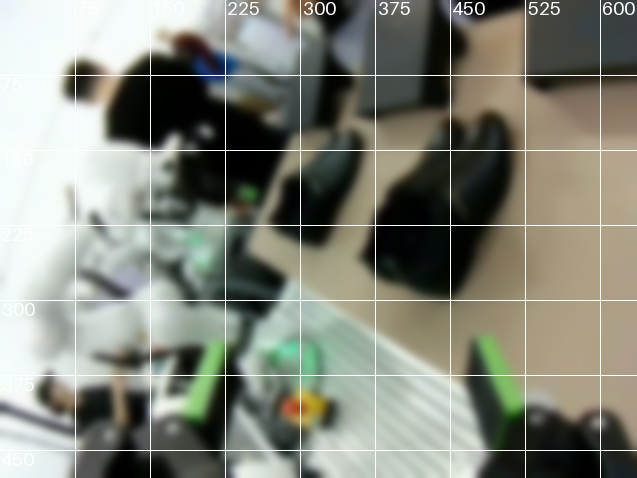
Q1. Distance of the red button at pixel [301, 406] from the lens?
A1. ~86.1 centimeters.

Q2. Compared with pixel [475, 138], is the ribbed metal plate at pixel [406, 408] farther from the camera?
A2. Yes.

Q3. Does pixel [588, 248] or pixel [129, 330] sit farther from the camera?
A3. Pixel [129, 330].

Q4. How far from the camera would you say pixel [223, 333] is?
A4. ~107.5 centimeters.

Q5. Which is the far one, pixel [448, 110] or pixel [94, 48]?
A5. Pixel [94, 48].

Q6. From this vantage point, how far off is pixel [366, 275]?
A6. ~71.6 centimeters.

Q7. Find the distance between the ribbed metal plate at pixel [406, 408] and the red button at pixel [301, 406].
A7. ~25.5 centimeters.

